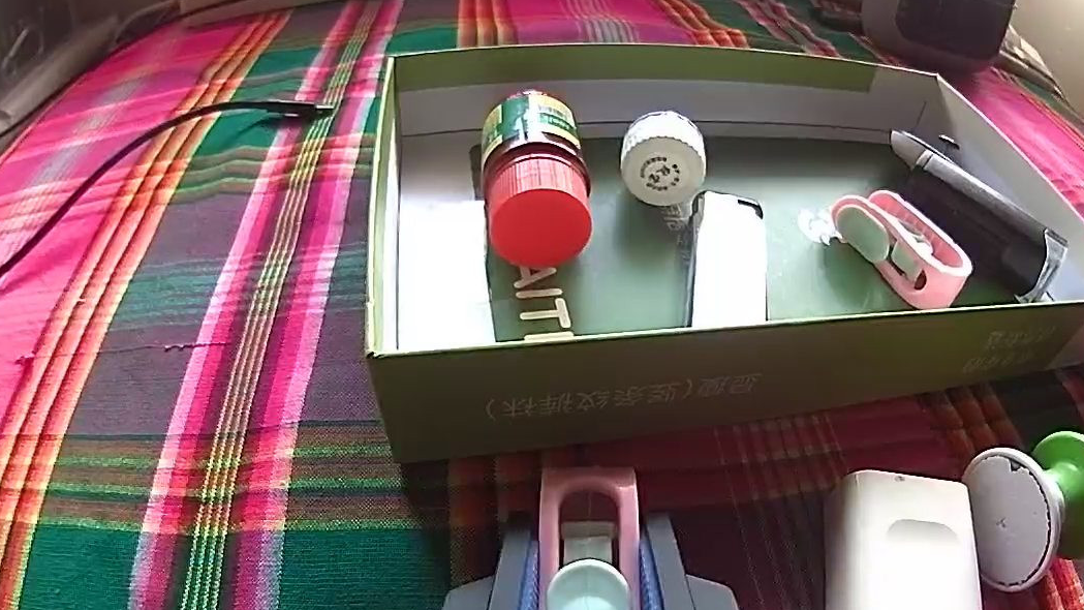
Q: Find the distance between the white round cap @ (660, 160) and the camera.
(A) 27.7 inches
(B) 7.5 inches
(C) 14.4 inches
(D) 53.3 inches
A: (B)
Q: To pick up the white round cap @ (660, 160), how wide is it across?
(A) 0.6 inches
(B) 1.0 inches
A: (B)
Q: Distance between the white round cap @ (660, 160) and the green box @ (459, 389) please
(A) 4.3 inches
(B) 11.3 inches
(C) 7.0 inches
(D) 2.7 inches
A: (A)
